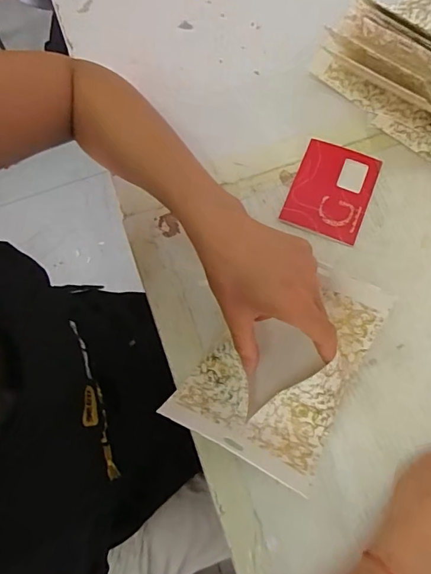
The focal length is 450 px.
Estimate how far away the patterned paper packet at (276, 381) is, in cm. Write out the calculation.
Opposite edges: (341, 272), (234, 455)
True span ≈ 18.0 cm
Span in the image = √((341 − 234)² + (455 − 272)²) = 212 px
Distance from the camera = focal length × true span ÷ span in the image = 450 × 18.0 ÷ 212 = 38.2 cm
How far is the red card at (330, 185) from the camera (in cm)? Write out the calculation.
Opposite edges: (346, 148), (315, 233)
True span ≈ 9.2 cm
Span in the image = √((346 − 315)² + (233 − 148)²) = 90 px
Distance from the camera = focal length × true span ÷ span in the image = 450 × 9.2 ÷ 90 = 46.0 cm
